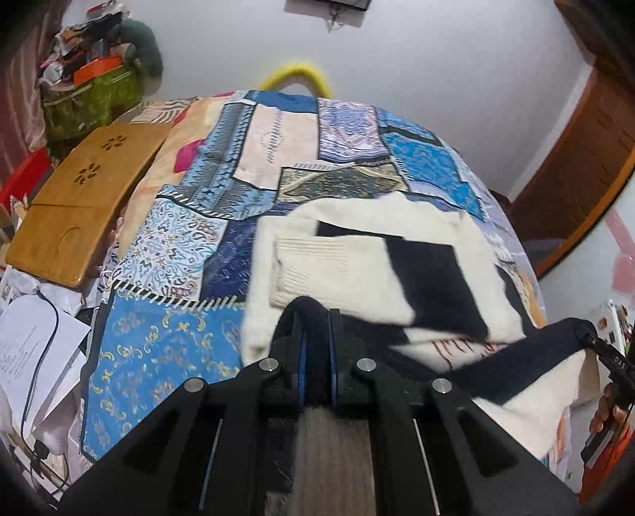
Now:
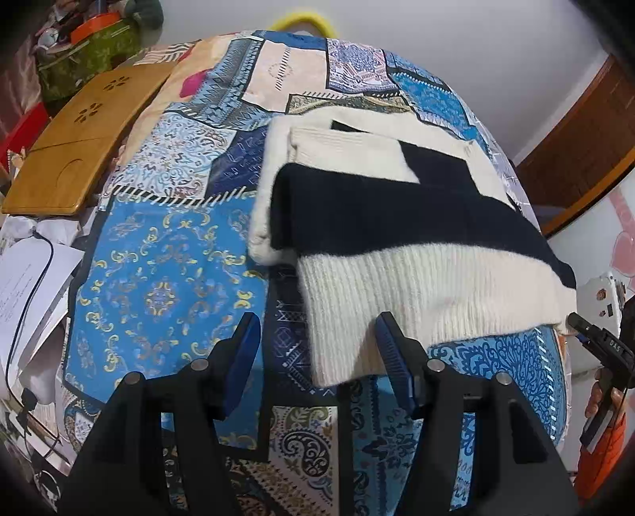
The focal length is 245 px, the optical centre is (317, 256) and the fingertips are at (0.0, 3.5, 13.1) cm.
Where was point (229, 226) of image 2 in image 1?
[223, 335]
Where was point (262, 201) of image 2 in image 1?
[251, 315]
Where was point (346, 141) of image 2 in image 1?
[330, 249]
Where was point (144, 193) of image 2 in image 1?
[142, 291]
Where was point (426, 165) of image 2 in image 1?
[410, 265]
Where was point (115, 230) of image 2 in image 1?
[118, 324]
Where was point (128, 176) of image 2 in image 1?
[126, 271]
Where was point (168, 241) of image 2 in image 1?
[169, 343]
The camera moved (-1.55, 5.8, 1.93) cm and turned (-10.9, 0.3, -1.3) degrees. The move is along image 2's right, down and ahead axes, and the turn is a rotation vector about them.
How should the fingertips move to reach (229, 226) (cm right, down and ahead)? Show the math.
In image 1: (223, 335)
Lens distortion: too large to triangulate
Depth ≈ 20.2 cm
Right of the camera ≈ -7.7 cm
Down from the camera ≈ -2.6 cm
Offset = (right, down, depth) - fingertips = (-7.7, -2.6, 20.2) - (0.0, 3.5, 13.1) = (-7.7, -6.1, 7.1) cm
Between the fingers? no
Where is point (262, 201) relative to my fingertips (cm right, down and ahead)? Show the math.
In image 1: (251, 315)
Lens distortion: too large to triangulate
Depth ≈ 17.8 cm
Right of the camera ≈ -4.2 cm
Down from the camera ≈ -4.2 cm
Offset = (right, down, depth) - fingertips = (-4.2, -4.2, 17.8) - (0.0, 3.5, 13.1) = (-4.2, -7.7, 4.7) cm
Between the fingers? no
